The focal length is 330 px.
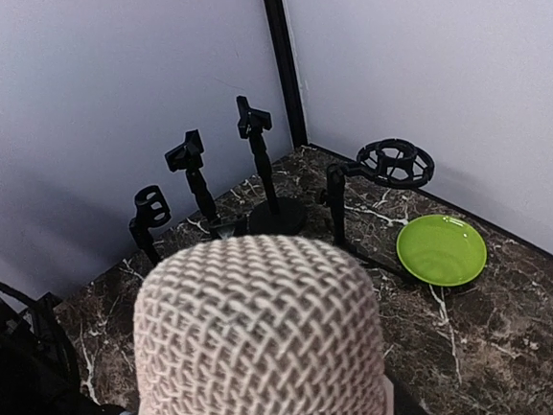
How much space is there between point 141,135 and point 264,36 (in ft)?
1.166

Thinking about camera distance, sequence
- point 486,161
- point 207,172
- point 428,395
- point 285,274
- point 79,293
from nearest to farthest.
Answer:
point 285,274 < point 428,395 < point 486,161 < point 79,293 < point 207,172

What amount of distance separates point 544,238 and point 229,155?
0.685 m

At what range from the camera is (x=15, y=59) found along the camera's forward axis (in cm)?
38.3

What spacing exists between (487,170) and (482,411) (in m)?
0.386

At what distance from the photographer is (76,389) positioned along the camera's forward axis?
0.526 feet

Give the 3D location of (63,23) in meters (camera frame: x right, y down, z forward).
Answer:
(-0.358, -0.310, 0.412)

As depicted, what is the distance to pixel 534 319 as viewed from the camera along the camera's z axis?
0.352 metres

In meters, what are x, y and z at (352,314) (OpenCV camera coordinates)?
(0.015, 0.021, 0.061)

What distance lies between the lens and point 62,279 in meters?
0.590

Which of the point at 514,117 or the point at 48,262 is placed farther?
the point at 48,262

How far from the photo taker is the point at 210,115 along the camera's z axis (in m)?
0.685

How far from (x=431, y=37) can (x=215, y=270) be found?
54.2 centimetres

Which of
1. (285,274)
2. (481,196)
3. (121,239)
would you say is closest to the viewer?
(285,274)

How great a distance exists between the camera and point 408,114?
0.566 metres

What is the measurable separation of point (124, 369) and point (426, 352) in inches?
17.21

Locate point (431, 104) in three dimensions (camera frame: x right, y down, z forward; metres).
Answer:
(0.273, -0.181, 0.515)

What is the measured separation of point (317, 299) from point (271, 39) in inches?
29.84

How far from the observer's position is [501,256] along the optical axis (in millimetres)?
450

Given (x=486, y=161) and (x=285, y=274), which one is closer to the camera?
(x=285, y=274)

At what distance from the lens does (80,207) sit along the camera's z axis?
56.9cm

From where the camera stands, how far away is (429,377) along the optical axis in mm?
344

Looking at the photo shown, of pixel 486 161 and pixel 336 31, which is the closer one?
pixel 486 161
